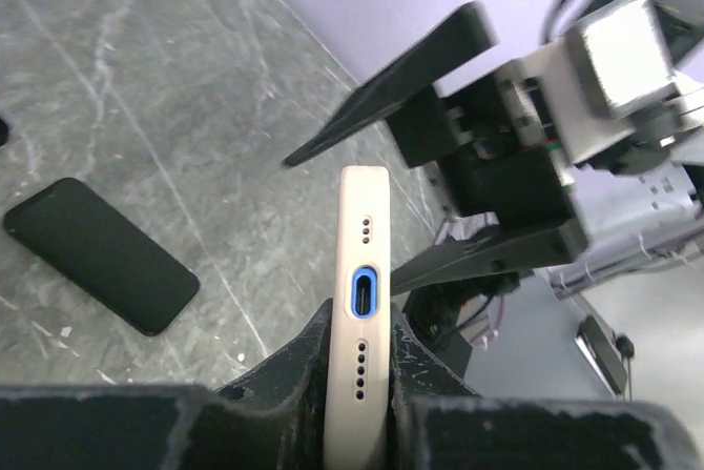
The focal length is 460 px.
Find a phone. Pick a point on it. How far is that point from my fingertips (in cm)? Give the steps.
Where the fingertips would meet: at (364, 308), depth ≈ 14.9 cm
Phone: at (64, 223), depth ≈ 36.9 cm
Forward = object depth − fingertip depth = 36.9 − 14.9 = 22.0 cm
Right of the fingertips ≈ -25.6 cm
Down from the fingertips ≈ -4.4 cm
Total distance = √(forward² + right² + down²) = √(22.0² + (-25.6)² + (-4.4)²) = 34.0 cm
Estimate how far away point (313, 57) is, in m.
0.72
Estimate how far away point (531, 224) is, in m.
0.25
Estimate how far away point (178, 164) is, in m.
0.47
